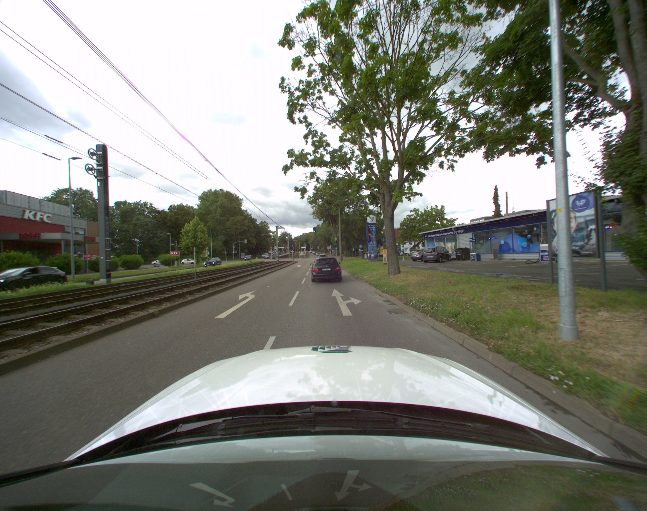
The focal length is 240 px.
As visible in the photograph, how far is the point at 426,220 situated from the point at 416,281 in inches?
1492

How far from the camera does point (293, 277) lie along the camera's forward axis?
17290mm

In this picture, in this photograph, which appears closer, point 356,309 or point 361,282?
point 356,309

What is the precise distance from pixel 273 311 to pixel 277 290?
4.23 metres

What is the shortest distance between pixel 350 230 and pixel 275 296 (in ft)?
129

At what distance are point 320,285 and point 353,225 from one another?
29.5m

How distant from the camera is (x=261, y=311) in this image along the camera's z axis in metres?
6.80

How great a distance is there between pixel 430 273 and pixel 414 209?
40.9 m

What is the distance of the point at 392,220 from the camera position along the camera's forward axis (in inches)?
506

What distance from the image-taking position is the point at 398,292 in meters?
8.43

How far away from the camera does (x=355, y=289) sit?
10970 mm

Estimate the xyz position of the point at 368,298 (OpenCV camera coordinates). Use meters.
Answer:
(1.39, 1.53, 8.42)

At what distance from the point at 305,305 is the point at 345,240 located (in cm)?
4099

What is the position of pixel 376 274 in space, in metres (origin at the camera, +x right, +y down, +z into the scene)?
(2.98, 1.22, 14.97)

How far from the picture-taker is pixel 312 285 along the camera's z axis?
1239 centimetres

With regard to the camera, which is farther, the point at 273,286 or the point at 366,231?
the point at 366,231

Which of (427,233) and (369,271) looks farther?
(427,233)

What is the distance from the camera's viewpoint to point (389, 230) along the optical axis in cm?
1284

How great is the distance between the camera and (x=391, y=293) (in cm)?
850

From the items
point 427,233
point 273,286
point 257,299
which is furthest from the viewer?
point 427,233

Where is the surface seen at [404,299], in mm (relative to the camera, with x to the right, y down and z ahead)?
(2281, 1346, 7217)

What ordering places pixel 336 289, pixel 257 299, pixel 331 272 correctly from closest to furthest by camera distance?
pixel 257 299 → pixel 336 289 → pixel 331 272

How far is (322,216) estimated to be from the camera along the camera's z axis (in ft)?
139
